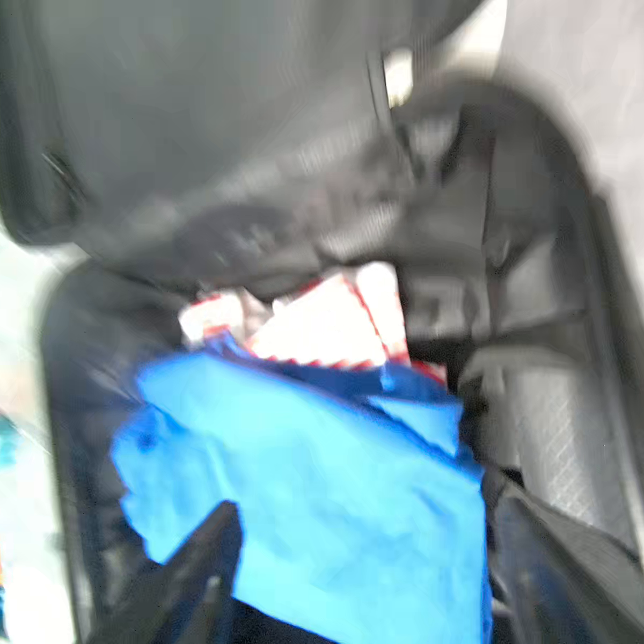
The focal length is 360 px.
### Does the left half of the photo contain more or less of the luggage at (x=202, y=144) than the right half?
A) less
B) more
B

### Relative to the luggage, is a rightward gripper move in the camera view a move toward or away from it?
A) toward
B) away from
B

